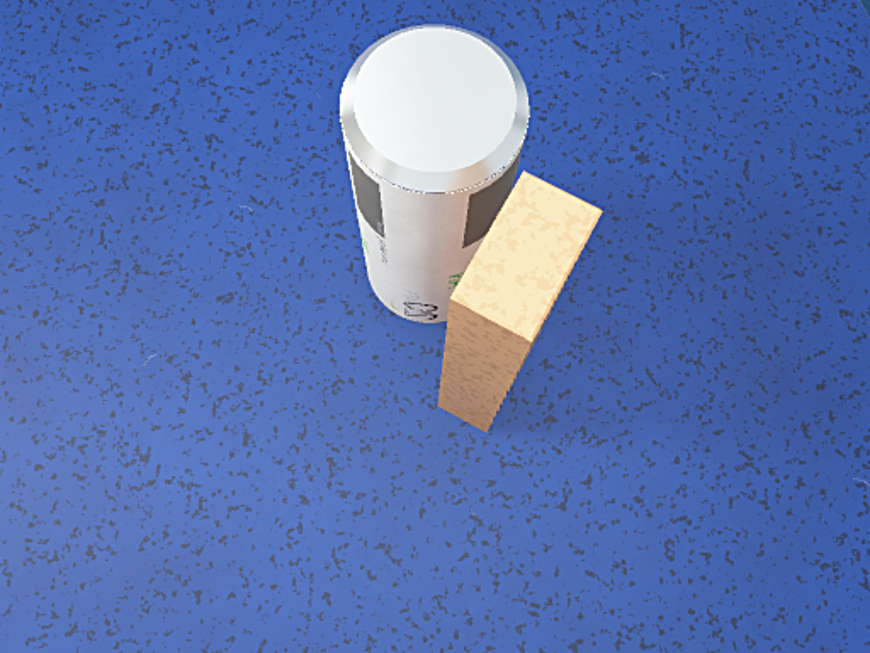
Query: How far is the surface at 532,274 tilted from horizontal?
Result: ~0 degrees
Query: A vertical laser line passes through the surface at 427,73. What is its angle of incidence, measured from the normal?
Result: ~0 degrees
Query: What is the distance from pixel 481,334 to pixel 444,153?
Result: ~50 mm
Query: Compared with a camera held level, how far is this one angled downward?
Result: ~74 degrees
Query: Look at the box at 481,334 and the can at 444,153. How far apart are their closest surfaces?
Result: ~8 mm
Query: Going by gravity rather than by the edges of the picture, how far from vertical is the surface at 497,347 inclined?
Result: ~0 degrees
